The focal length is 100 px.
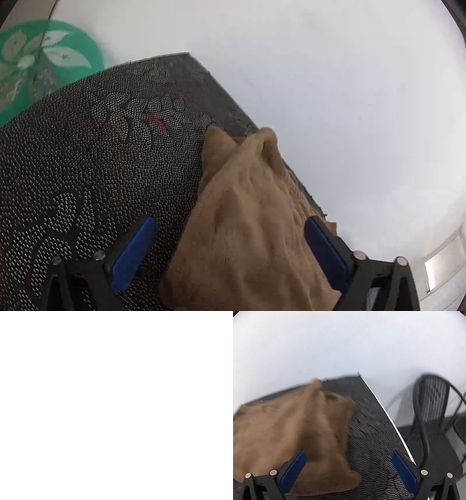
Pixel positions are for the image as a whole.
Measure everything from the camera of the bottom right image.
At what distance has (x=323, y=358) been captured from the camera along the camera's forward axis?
407 millimetres

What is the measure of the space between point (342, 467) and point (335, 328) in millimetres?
459

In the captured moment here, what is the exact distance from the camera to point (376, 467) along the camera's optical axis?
0.136 m

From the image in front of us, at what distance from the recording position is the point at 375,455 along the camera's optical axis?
0.154 m

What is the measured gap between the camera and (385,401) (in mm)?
573

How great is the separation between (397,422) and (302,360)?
27.68 inches

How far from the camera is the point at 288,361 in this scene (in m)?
0.376

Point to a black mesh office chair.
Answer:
(434,416)

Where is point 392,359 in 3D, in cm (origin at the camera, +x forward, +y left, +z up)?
(44.8, -21.1, 23.4)

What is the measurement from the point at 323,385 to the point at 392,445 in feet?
1.081

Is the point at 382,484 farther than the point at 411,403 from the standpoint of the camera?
No

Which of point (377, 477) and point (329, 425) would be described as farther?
point (329, 425)

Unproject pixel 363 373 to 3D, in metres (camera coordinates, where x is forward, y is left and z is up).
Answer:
(0.472, -0.064, 0.150)

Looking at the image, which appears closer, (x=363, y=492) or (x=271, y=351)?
(x=363, y=492)

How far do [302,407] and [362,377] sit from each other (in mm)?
349

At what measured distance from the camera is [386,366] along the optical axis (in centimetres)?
46.5

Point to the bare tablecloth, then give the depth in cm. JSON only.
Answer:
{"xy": [372, 436], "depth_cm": 18.7}

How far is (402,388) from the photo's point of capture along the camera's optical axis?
0.548 meters

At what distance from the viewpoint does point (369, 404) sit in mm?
274
